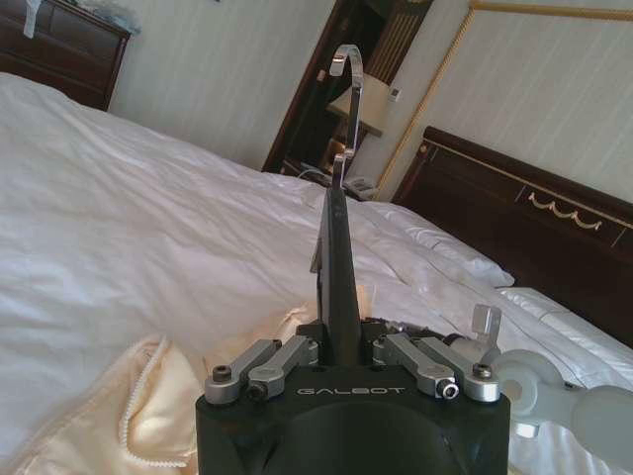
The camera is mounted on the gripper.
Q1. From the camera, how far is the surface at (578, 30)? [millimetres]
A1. It's about 1991 mm away.

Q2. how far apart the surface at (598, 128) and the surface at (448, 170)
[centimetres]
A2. Estimated: 76.6 cm.

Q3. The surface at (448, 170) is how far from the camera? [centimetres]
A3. Close to 236.9 cm.

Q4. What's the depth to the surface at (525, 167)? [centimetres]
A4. Maybe 202.5 cm.

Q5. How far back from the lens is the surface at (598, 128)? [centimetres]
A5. Depth: 184.6 cm.

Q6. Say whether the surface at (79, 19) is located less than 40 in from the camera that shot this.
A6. No

